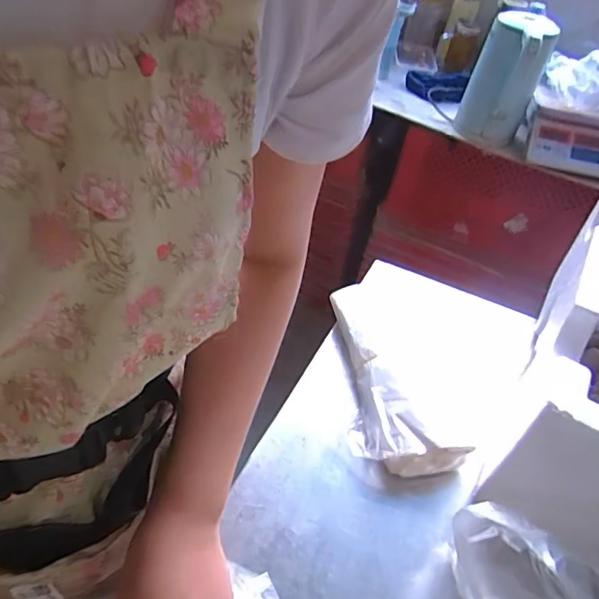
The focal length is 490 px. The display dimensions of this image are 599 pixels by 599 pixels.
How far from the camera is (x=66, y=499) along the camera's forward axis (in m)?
0.329

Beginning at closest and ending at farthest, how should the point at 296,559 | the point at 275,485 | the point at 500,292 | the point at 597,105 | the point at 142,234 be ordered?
the point at 142,234, the point at 296,559, the point at 275,485, the point at 597,105, the point at 500,292

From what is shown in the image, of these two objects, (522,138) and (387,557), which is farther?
(522,138)

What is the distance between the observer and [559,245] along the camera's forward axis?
108.2 centimetres

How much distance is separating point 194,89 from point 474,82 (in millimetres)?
1044

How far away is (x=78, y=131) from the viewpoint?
0.512 feet

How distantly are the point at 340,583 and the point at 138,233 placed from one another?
35.6 centimetres

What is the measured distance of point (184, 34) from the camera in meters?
0.160

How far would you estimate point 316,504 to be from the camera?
1.483 ft

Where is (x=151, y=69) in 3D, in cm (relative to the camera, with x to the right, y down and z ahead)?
(-4.7, -7.3, 15.9)

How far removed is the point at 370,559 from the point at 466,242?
3.095 feet

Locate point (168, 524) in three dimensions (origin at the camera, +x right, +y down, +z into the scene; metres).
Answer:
(-0.090, 0.155, 0.335)

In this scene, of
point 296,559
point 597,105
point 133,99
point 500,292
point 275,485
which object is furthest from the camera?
point 500,292

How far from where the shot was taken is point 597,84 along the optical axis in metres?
0.987

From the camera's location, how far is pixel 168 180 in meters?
0.180

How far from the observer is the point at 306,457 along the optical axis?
1.610ft

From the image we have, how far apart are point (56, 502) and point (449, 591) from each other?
0.311 meters

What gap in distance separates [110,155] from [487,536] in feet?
1.137

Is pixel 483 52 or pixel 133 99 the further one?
pixel 483 52

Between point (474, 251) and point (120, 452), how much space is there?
3.433ft

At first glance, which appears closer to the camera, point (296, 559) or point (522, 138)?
point (296, 559)

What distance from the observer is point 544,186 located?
1.093 m

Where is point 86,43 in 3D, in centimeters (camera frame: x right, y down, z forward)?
(-6.4, -7.6, 14.9)
